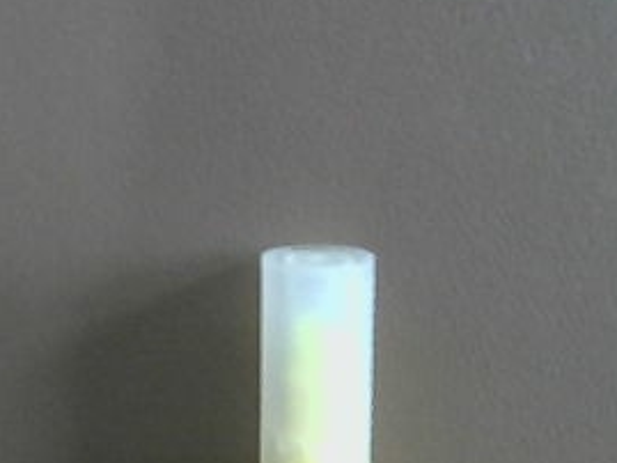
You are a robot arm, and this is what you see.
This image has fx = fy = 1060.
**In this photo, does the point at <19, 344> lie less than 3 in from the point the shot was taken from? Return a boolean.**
False

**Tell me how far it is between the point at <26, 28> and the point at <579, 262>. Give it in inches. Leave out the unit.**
3.4

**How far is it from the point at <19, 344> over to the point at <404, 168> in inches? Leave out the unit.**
2.4

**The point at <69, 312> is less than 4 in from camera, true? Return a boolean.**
False

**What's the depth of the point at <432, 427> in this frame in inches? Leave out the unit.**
6.3

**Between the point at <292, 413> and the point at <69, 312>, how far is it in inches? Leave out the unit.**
1.4

